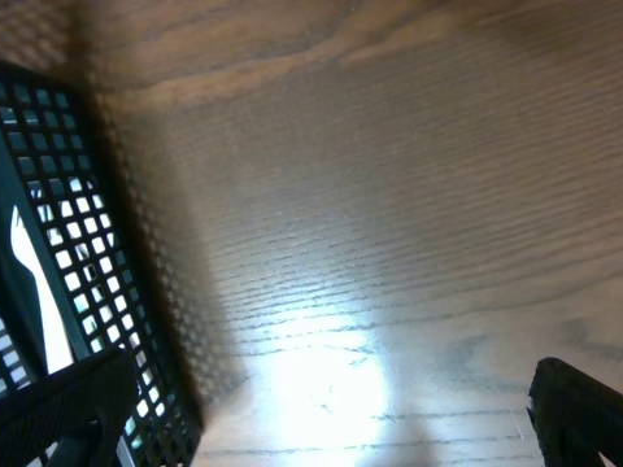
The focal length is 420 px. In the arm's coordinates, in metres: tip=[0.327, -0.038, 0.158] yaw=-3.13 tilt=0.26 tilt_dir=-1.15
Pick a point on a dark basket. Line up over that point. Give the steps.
Dark basket: at (12, 166)
Where the gripper would land: (360, 235)
Gap right in the image ~ -0.154 m
Gap up in the image ~ 0.046 m
Image right, in the arm's axes = (cos(yaw), sin(yaw)) = (cos(-3.13), sin(-3.13)) = (-1.000, -0.012)
Image up, in the arm's axes = (-sin(yaw), cos(yaw)) = (0.012, -1.000)
Move = gap right * image right + gap up * image up = -0.154 * (-1.000, -0.012) + 0.046 * (0.012, -1.000) = (0.155, -0.044) m
Goal = tip + move = (0.327, -0.038) + (0.155, -0.044) = (0.482, -0.082) m
Length of the move = sqrt(0.155**2 + (-0.044)**2) = 0.161 m
Already lined up (within 0.02 m)? 0.161 >= 0.02, so no
